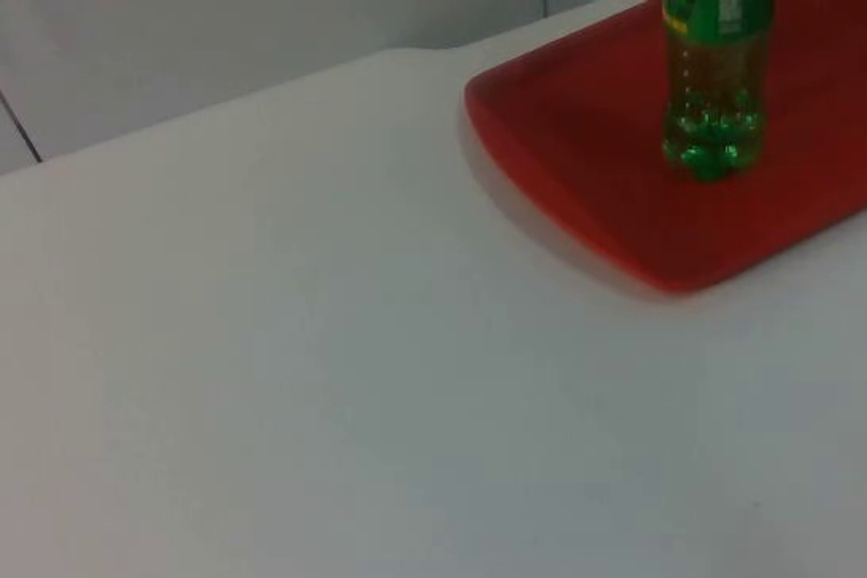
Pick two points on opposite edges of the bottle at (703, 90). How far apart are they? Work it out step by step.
Real size ≈ 5.4 cm
Edges: (669, 90), (762, 90)
Size in the image = 762 - 669 = 93 px
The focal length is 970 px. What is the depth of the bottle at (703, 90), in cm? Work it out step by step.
Distance = focal length * real size / size in the image = 970 * 5.4 / 93 = 56.3 cm
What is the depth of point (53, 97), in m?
0.671
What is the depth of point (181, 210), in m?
0.648
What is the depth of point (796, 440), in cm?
47.8
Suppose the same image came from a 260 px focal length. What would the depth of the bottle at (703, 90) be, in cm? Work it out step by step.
Distance = focal length * real size / size in the image = 260 * 5.4 / 93 = 15.1 cm
